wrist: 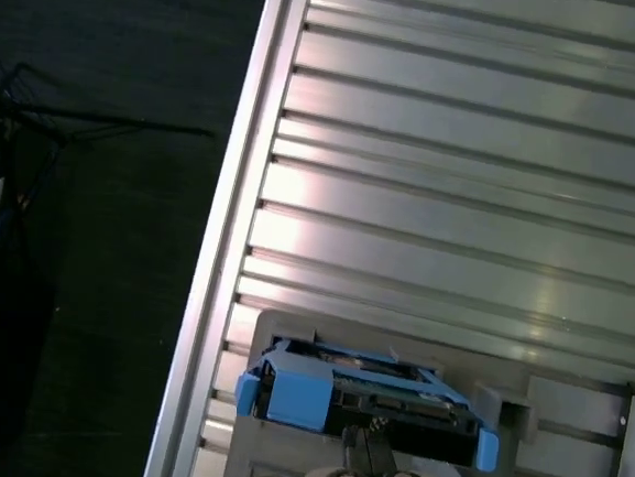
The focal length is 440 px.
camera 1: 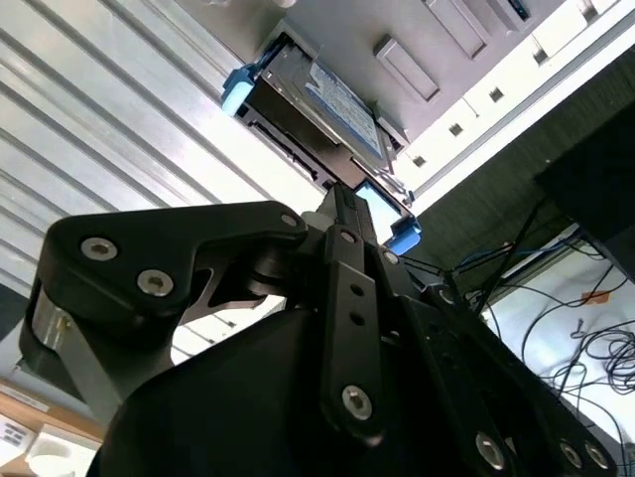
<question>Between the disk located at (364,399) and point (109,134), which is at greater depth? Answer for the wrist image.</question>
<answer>Point (109,134)</answer>
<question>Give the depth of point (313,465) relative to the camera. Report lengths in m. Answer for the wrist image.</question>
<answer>~0.331m</answer>
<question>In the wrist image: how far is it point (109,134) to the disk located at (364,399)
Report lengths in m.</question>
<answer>~1.163m</answer>
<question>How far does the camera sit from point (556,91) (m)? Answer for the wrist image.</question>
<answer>~0.360m</answer>
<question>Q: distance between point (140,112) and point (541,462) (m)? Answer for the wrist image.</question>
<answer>~1.163m</answer>
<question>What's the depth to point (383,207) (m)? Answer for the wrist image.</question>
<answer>~0.351m</answer>
